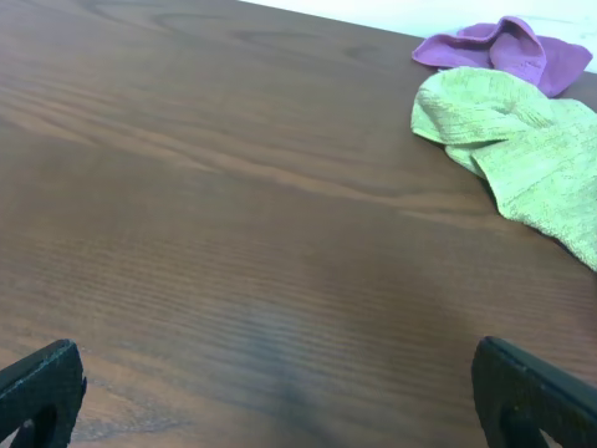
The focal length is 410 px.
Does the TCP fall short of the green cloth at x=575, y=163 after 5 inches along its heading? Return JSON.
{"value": true}
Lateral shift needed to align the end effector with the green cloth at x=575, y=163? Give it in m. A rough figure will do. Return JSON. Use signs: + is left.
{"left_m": -0.24}
